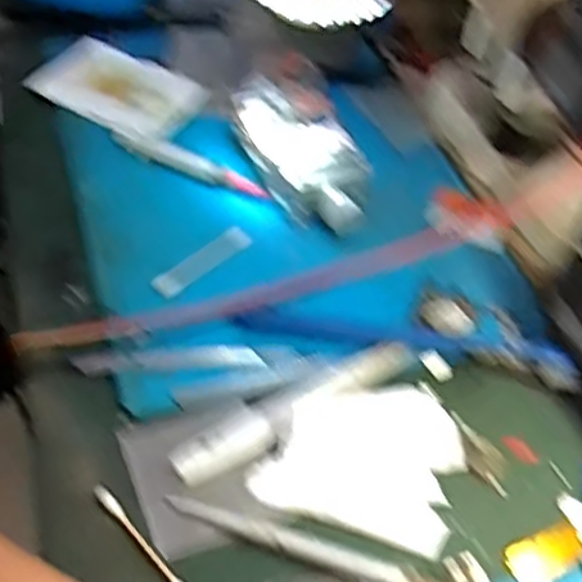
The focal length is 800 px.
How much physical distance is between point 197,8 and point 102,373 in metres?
0.35

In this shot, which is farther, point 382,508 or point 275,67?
point 275,67

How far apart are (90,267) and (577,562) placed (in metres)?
0.30

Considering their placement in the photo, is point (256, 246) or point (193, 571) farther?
point (256, 246)

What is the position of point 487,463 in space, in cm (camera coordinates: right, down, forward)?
(9.9, 8.8, 40.6)

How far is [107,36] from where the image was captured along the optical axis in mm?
623

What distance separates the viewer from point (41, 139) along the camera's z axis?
0.52 metres

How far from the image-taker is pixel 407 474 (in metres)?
0.39

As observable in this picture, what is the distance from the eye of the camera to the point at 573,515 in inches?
15.28

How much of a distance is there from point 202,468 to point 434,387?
13.6 cm

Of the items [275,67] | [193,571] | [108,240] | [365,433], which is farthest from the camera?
[275,67]

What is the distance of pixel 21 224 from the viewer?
0.49 meters

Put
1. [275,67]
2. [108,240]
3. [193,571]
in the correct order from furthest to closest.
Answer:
1. [275,67]
2. [108,240]
3. [193,571]

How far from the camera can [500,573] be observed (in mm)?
364

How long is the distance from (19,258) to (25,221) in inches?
1.30

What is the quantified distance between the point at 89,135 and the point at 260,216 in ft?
0.46

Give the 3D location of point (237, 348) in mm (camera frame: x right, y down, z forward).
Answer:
(-29, 32, 429)

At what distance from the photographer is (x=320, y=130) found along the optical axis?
529 millimetres

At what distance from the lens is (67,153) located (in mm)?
517

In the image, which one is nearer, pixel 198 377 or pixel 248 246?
pixel 198 377

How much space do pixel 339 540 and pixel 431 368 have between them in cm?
12.2

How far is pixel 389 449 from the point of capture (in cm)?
40.0

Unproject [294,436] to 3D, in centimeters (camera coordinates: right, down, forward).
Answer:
(0.2, 7.2, 39.3)
